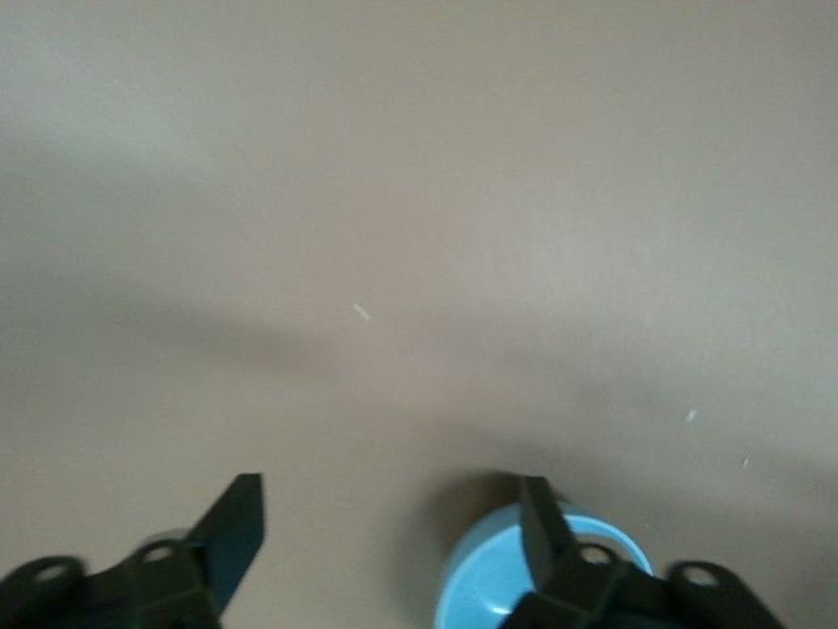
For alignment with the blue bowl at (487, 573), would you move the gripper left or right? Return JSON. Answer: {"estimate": "right"}
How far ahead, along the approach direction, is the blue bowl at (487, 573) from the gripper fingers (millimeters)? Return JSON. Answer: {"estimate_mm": 155}
